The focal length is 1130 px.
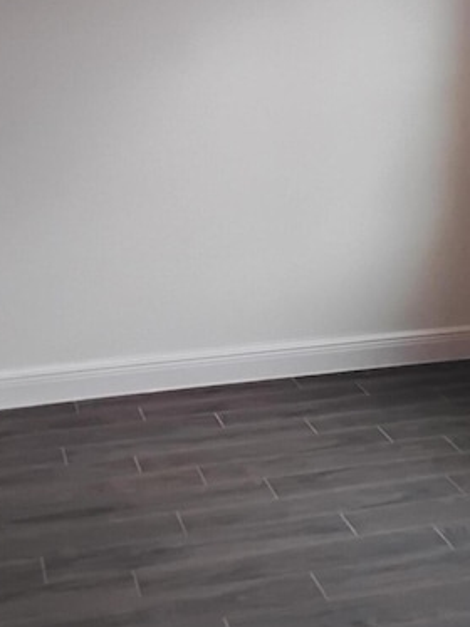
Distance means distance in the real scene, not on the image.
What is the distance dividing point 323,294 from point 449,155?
690mm

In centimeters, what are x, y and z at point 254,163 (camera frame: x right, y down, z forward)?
(7, -53, 393)

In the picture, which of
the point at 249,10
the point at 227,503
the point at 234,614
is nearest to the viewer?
the point at 234,614

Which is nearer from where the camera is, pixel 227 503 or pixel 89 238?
pixel 227 503

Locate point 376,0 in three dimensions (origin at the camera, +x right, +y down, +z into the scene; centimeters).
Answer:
(50, -110, 387)

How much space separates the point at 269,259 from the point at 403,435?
0.82 m

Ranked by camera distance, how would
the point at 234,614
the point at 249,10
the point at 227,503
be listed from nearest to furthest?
the point at 234,614
the point at 227,503
the point at 249,10

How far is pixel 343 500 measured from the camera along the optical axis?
320cm

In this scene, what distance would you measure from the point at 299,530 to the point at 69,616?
2.20ft

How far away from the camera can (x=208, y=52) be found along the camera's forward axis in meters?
3.78

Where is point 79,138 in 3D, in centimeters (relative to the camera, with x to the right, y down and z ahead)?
(-52, -59, 375)

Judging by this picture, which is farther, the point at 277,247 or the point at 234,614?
the point at 277,247

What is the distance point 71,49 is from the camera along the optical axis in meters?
3.66

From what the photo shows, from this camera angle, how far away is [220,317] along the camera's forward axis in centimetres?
405

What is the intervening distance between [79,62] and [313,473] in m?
1.52

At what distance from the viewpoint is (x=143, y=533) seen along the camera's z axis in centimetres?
303

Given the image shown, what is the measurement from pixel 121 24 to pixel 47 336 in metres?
1.09

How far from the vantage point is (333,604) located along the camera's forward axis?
8.83 ft

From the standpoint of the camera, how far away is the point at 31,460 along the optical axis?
350cm

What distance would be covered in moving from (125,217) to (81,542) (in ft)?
4.13

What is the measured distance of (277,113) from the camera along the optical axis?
390cm

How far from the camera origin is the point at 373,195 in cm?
406
